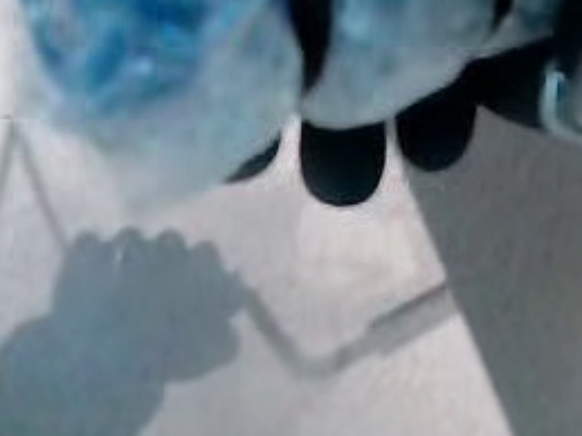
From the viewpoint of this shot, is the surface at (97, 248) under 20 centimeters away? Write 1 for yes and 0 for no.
0
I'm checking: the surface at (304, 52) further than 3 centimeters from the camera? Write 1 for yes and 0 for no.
1
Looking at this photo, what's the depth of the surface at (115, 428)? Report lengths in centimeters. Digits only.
38.8
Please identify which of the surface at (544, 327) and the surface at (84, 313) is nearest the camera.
surface at (84, 313)
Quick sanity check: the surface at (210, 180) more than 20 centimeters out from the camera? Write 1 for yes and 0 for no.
0
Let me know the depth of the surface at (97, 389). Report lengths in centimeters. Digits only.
38.7
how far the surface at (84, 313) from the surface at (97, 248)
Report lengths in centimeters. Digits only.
3.6
